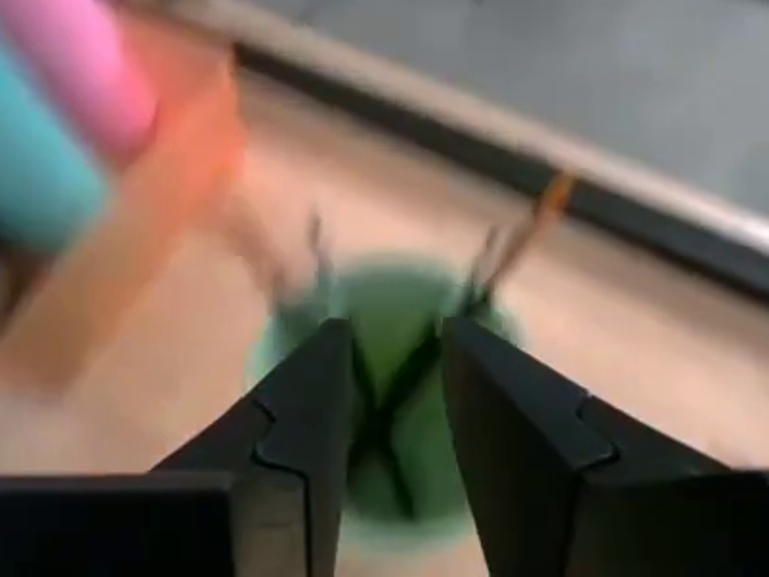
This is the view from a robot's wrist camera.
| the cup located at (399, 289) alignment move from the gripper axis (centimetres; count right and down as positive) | 0.7, 2.8 |
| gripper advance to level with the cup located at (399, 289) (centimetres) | 7.8 |
